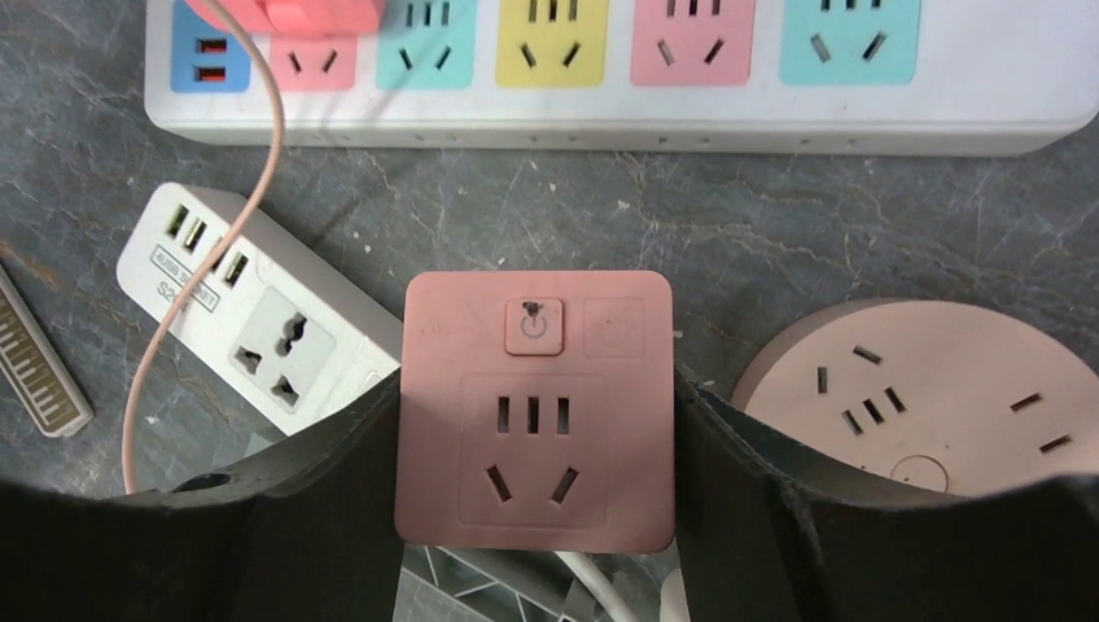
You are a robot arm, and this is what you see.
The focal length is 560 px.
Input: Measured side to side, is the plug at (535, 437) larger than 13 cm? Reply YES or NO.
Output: NO
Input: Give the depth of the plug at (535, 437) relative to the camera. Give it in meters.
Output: 0.112 m or so.
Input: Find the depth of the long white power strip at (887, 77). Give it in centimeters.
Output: Somewhere near 14.9 cm.
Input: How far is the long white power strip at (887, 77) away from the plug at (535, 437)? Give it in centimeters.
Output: It comes to 13.4 cm.
